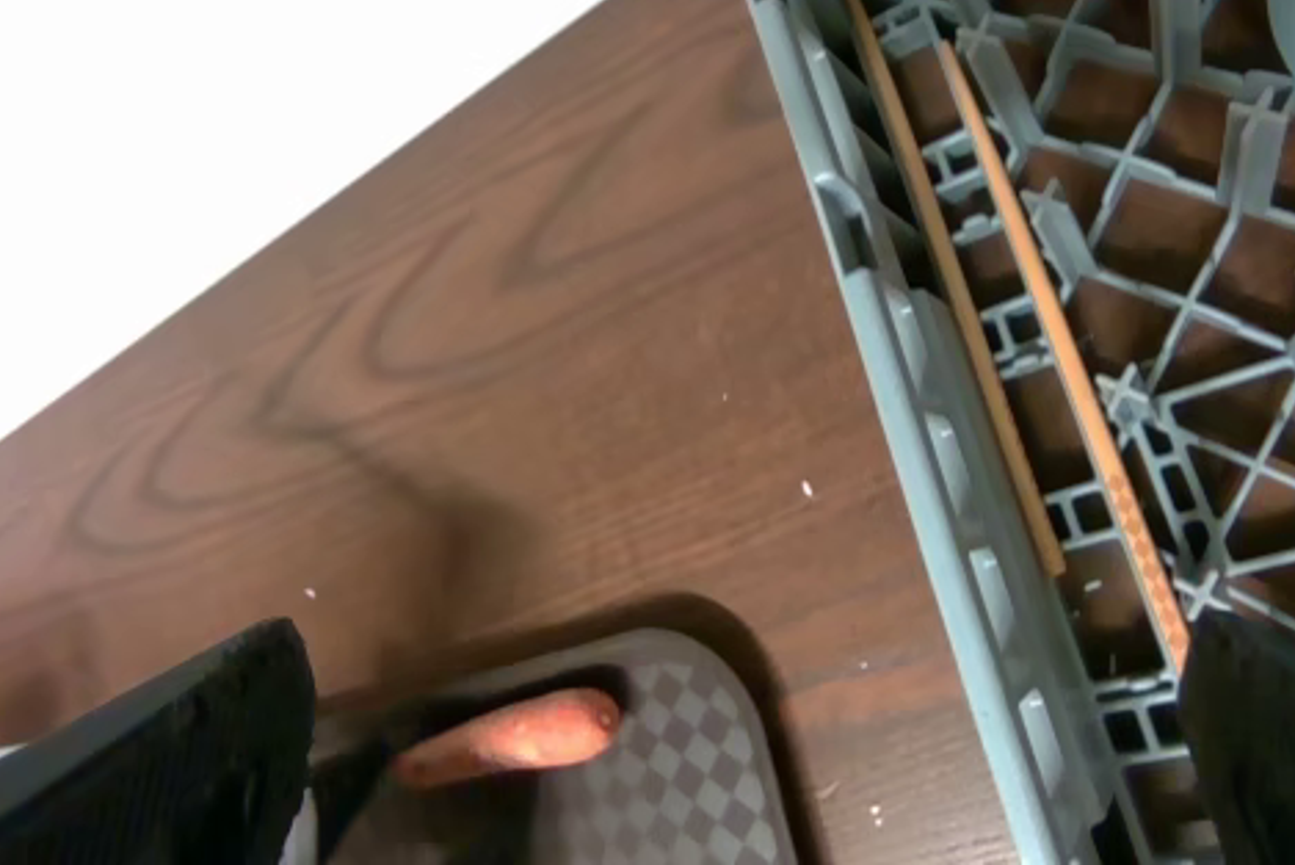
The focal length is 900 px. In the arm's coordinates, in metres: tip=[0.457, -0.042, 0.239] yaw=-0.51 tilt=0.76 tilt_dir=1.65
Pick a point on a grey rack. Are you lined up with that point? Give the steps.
Grey rack: at (1075, 717)
Where the gripper would land if lowered vertically: (1035, 587)
Gap right in the image ≈ 0.008 m
Gap up in the image ≈ -0.038 m
Image right, in the arm's axes = (cos(yaw), sin(yaw)) = (cos(-0.51), sin(-0.51)) = (0.873, -0.488)
Image up, in the arm's axes = (-sin(yaw), cos(yaw)) = (0.488, 0.873)
Move = gap right * image right + gap up * image up = 0.008 * (0.873, -0.488) + (-0.038) * (0.488, 0.873) = (-0.012, -0.037) m
Goal = tip + move = (0.457, -0.042) + (-0.012, -0.037) = (0.445, -0.079) m
Length of the move = sqrt((-0.012)^2 + (-0.037)^2) = 0.039 m
Lined up (within 0.02 m)? 0.039 >= 0.02, so no
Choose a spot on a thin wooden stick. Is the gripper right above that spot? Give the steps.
Thin wooden stick: at (909, 158)
Where the gripper would land if lowered vertically: (1035, 587)
Gap right in the image ≈ -0.041 m
Gap up in the image ≈ 0.151 m
Image right, in the arm's axes = (cos(yaw), sin(yaw)) = (cos(-0.51), sin(-0.51)) = (0.873, -0.488)
Image up, in the arm's axes = (-sin(yaw), cos(yaw)) = (0.488, 0.873)
Move = gap right * image right + gap up * image up = -0.041 * (0.873, -0.488) + 0.151 * (0.488, 0.873) = (0.038, 0.152) m
Goal = tip + move = (0.457, -0.042) + (0.038, 0.152) = (0.495, 0.110) m
Length of the move = sqrt(0.038^2 + 0.152^2) = 0.157 m
Lined up (within 0.02 m)? 0.157 >= 0.02, so no
